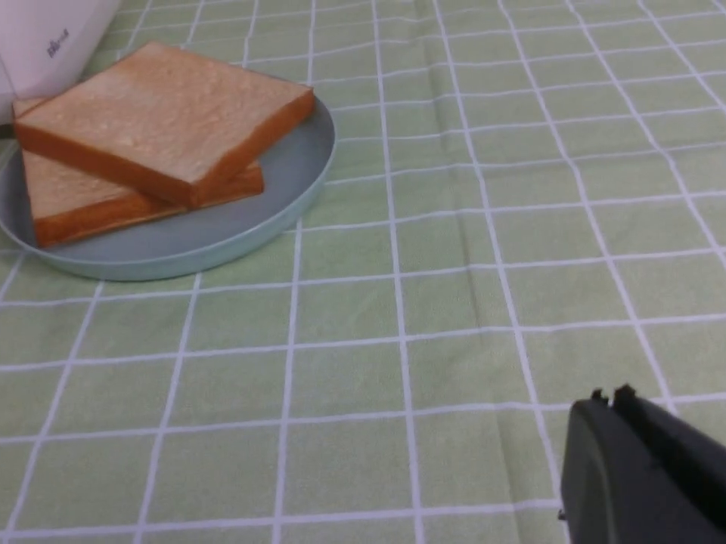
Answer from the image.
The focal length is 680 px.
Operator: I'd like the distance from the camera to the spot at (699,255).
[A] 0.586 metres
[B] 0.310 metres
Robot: [B]
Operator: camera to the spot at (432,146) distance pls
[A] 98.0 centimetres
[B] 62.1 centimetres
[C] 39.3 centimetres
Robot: [C]
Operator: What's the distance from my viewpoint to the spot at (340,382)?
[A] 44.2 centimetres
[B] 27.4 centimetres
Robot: [B]
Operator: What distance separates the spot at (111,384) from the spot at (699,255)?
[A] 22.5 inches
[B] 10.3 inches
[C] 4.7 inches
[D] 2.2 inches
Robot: [B]
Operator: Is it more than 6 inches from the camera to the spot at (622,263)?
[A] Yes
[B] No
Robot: [A]
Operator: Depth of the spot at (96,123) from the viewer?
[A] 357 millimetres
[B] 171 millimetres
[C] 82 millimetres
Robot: [A]
